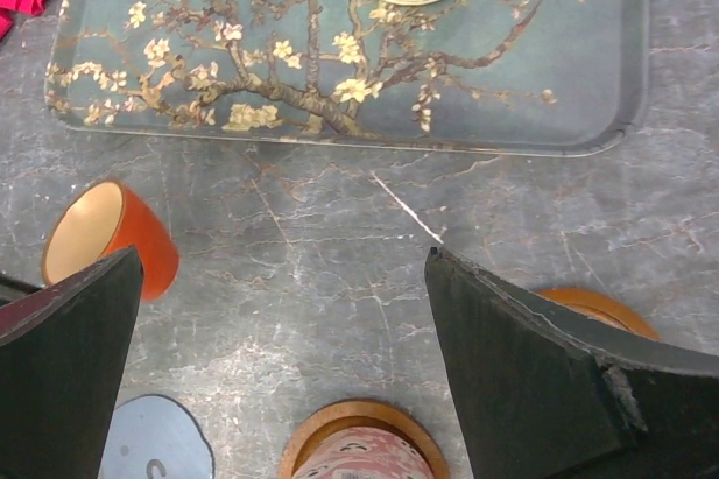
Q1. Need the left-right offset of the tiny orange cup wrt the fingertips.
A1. left: 3.7 inches

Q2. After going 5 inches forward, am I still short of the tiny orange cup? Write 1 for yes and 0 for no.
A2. 0

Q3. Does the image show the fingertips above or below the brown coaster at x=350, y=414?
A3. above

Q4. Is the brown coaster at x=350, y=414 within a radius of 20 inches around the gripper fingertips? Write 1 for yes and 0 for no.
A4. 1

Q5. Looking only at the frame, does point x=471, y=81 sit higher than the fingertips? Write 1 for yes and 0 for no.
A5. 1

